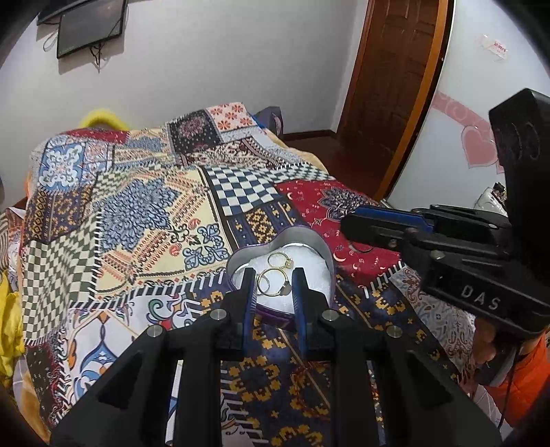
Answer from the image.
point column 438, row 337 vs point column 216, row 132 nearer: point column 438, row 337
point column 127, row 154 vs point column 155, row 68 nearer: point column 127, row 154
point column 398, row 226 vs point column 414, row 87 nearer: point column 398, row 226
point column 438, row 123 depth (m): 0.741
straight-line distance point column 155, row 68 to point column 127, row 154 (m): 0.900
